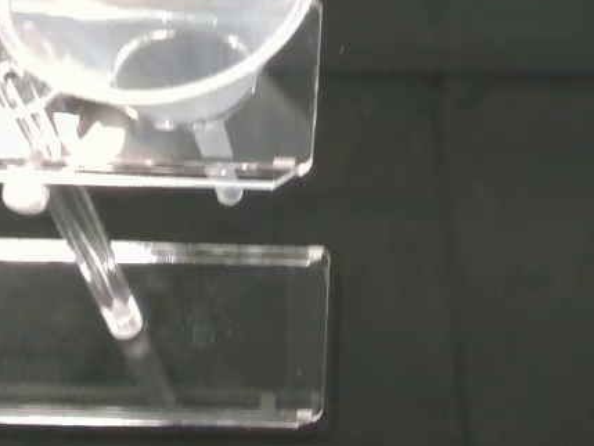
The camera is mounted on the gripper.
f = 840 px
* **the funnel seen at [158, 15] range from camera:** 0.263 m.
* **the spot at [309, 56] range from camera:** 0.270 m.
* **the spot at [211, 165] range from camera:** 0.253 m.
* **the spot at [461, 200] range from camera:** 0.464 m.
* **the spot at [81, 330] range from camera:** 0.427 m.
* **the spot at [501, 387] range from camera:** 0.401 m.
